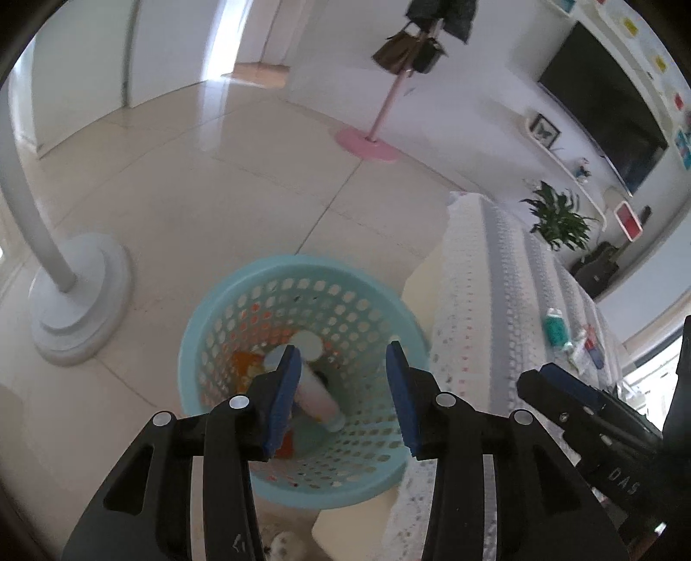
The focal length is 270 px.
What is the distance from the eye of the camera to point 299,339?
1.263ft

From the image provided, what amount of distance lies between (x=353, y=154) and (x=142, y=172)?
987 mm

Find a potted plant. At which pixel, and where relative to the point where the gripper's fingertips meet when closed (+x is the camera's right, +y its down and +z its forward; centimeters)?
[557,216], offset (122.5, -43.1, 100.2)

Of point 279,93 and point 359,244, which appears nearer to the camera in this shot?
point 359,244

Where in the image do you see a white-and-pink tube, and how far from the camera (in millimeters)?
(318,395), 354 millimeters

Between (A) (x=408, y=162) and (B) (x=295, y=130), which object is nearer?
(B) (x=295, y=130)

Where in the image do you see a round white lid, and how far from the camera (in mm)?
[309, 343], 387 mm

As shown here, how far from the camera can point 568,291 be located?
1.443 ft

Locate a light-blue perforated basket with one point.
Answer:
(225,294)

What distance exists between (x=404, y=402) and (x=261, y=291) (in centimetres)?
24.8

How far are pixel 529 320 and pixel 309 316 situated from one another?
318 millimetres

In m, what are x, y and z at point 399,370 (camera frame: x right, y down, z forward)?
(0.020, 0.032, 0.096)

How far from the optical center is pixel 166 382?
42.7 centimetres

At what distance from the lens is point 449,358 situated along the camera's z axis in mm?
238

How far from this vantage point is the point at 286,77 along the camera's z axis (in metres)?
1.312

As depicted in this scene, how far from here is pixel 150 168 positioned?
2.382 feet

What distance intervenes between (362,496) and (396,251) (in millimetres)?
801

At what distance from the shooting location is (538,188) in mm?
1309

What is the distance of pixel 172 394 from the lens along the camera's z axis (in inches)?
16.52

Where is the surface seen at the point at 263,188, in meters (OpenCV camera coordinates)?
(-0.286, -0.336, 0.856)

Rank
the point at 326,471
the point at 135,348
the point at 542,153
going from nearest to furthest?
the point at 326,471 → the point at 135,348 → the point at 542,153
